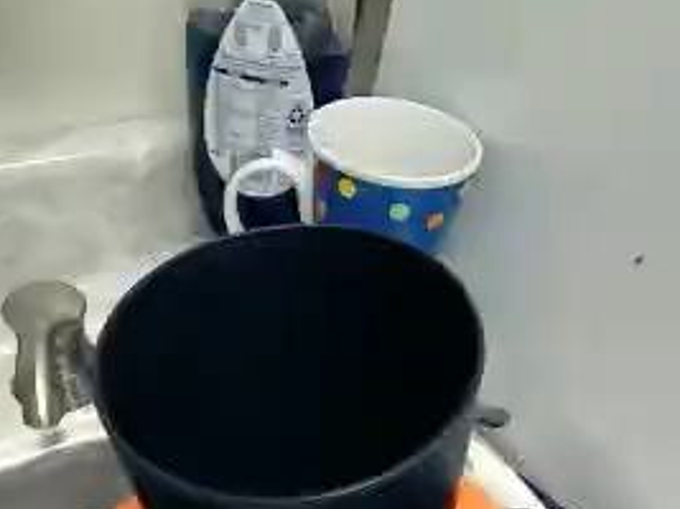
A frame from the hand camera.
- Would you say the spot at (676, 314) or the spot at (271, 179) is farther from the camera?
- The spot at (271, 179) lies farther out.
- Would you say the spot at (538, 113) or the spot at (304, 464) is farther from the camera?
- The spot at (538, 113) lies farther out.
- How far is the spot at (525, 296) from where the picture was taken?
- It's roughly 32.7 cm from the lens.
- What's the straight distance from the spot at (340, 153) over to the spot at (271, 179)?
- Somewhere around 4.2 cm.
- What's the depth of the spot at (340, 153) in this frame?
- I'd say 32.7 cm.
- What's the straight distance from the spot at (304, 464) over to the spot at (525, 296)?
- Close to 20.4 cm.
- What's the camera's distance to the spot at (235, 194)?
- It's about 33.0 cm away.
